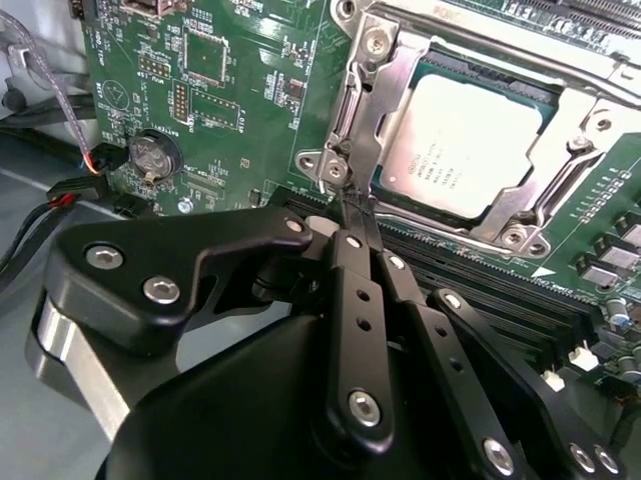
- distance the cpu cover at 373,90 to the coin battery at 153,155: 9.9cm.
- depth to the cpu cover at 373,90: 12.4cm.
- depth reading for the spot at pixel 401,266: 12.8cm.
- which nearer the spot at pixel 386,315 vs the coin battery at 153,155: The spot at pixel 386,315.
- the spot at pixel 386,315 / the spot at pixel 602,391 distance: 15.1cm.
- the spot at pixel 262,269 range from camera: 11.1cm.
